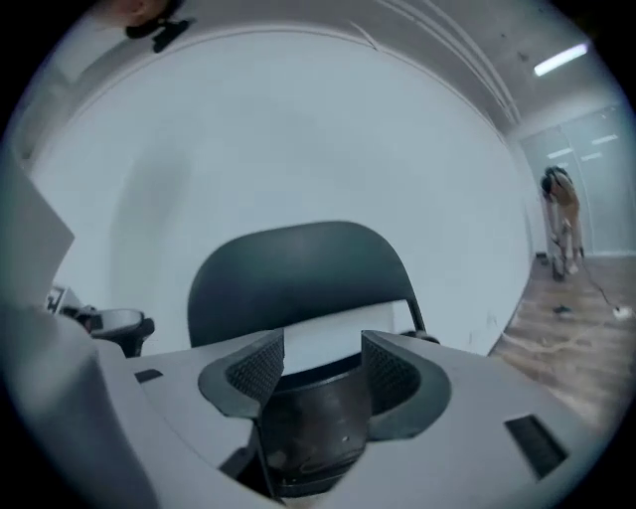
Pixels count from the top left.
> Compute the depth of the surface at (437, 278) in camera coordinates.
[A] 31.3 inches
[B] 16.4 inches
[B] 16.4 inches
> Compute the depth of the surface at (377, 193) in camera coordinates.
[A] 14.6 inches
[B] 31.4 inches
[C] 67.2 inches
[A] 14.6 inches
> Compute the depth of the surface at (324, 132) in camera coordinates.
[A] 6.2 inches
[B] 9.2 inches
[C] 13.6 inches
[C] 13.6 inches
